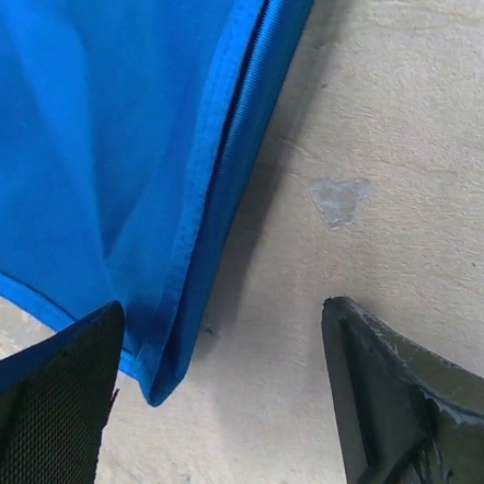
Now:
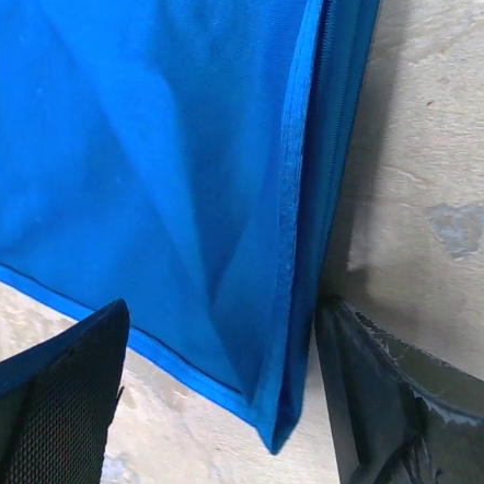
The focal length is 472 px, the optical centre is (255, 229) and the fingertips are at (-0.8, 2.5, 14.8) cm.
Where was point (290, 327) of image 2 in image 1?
[185, 289]
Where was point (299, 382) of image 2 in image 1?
[189, 343]
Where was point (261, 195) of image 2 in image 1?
[166, 157]
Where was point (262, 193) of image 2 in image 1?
[167, 155]
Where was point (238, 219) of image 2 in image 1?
[139, 180]
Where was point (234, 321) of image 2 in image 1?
[126, 280]
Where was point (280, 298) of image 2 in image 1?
[179, 259]
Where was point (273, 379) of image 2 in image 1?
[160, 337]
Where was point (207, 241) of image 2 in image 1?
[106, 199]
